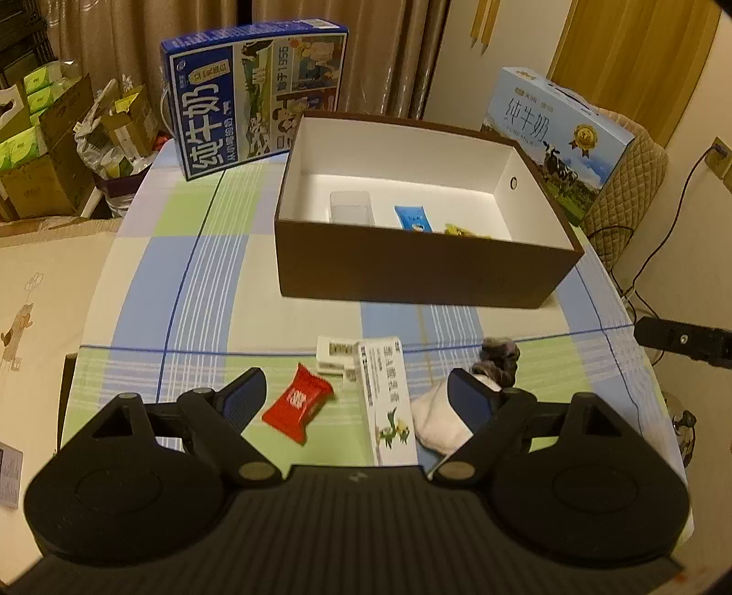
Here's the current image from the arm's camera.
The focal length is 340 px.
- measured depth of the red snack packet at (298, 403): 0.293 metres
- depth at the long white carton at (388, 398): 0.278 metres
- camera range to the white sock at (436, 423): 0.282 metres
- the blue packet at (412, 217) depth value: 0.486 metres
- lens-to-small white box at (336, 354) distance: 0.329 metres
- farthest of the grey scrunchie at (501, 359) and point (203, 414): The grey scrunchie at (501, 359)
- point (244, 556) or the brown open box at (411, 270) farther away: The brown open box at (411, 270)
